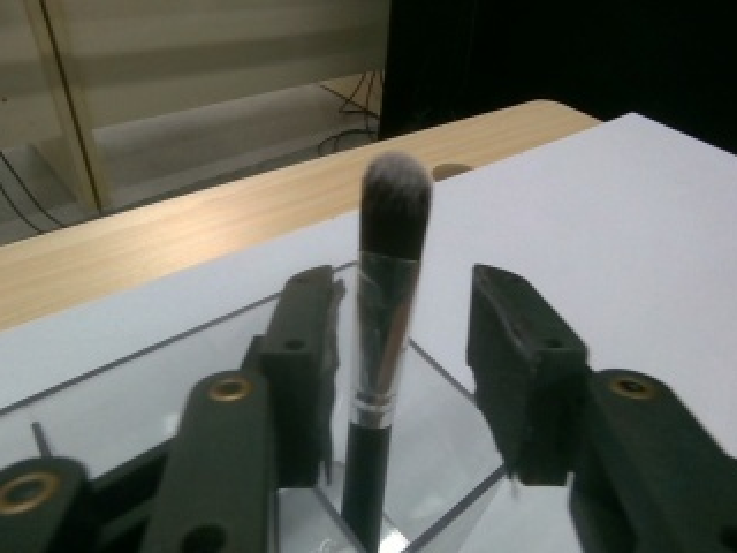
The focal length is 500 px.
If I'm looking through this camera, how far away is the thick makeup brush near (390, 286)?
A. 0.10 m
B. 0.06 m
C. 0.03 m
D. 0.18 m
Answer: A
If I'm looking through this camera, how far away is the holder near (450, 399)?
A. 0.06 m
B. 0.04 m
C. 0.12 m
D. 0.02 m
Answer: C
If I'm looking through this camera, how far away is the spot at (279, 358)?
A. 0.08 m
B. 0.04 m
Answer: A
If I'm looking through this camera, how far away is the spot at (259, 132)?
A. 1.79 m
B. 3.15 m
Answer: A
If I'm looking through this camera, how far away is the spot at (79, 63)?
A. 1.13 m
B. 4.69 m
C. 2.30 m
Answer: A
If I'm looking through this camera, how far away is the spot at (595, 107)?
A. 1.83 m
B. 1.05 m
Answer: B
